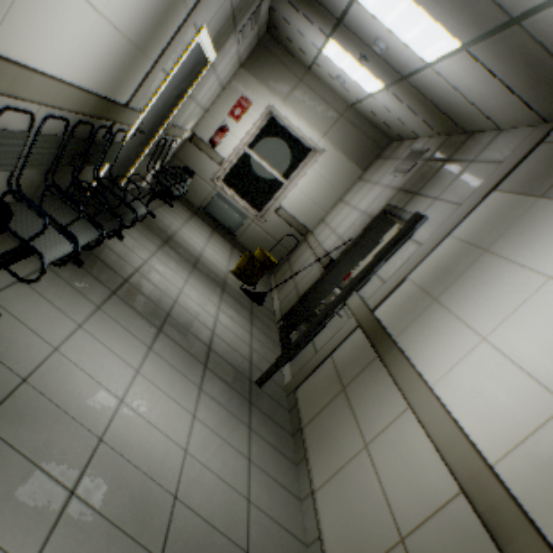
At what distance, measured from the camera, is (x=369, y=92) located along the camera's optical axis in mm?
9228

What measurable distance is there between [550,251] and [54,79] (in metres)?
3.18

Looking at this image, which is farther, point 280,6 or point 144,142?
point 280,6

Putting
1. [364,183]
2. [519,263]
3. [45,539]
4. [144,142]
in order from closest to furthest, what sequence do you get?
[45,539]
[519,263]
[144,142]
[364,183]

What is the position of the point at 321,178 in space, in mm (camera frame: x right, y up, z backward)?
(728, 1807, -11530)

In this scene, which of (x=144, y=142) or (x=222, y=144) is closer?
(x=144, y=142)

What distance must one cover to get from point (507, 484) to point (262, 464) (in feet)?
5.79

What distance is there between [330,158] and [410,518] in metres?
9.10

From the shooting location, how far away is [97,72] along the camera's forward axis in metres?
3.96

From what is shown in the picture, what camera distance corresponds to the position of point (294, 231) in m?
11.7

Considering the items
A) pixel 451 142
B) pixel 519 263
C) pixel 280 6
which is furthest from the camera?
pixel 280 6

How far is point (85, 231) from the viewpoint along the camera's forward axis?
3827 millimetres

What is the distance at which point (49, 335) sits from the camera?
3.27 metres

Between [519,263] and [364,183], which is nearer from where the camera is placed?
[519,263]

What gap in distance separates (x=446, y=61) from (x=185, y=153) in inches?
248

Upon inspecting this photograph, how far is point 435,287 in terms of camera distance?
4972 mm

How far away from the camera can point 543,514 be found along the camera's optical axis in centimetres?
246

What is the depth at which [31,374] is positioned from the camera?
2794mm

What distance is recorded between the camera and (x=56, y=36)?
118 inches

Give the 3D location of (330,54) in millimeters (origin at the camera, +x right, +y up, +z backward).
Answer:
(658, 3134, -8936)

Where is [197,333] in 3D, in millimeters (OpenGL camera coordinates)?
(-778, -561, -5408)

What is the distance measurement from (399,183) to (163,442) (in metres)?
6.17

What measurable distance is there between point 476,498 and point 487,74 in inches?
157
